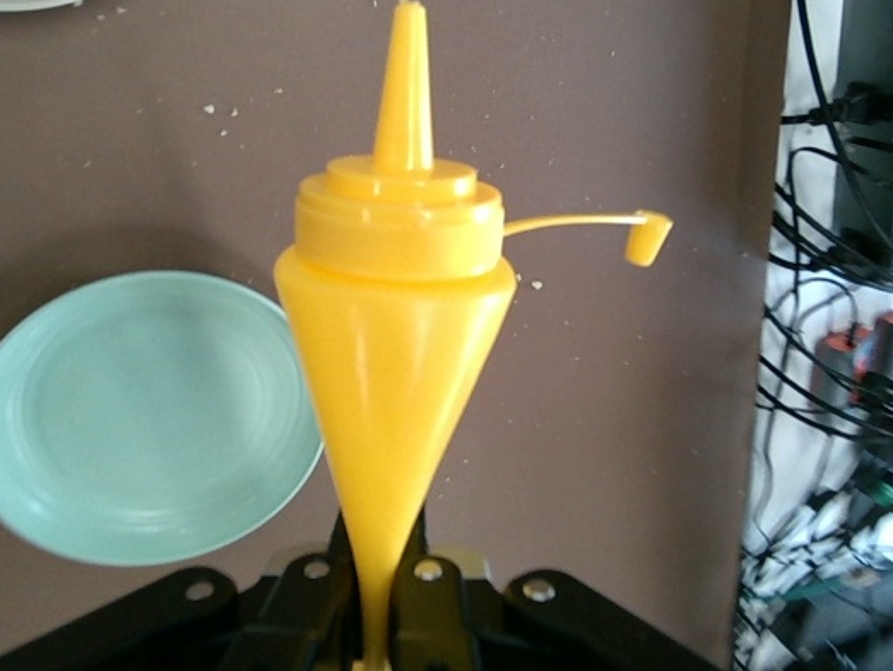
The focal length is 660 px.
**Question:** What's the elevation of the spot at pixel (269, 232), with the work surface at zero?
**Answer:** 0.0 centimeters.

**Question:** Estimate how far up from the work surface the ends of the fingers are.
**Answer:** 26.1 centimeters.

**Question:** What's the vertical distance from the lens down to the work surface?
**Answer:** 38.3 centimeters.

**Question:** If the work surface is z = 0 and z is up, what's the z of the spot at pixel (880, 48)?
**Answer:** 2.8 centimeters.

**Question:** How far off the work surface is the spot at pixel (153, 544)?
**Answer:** 1.9 centimeters.

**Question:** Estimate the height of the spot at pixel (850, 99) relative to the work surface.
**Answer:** 1.9 centimeters.

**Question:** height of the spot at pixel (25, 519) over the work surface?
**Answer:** 2.3 centimeters.

